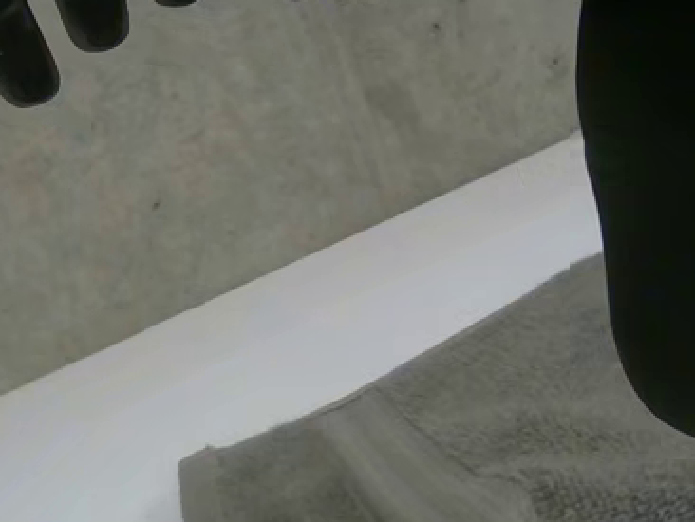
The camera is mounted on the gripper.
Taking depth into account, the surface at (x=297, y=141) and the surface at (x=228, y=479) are 40.3 cm apart.
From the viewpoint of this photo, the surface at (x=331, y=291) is 58.4 cm away.
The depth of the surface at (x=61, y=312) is 65.6 cm.
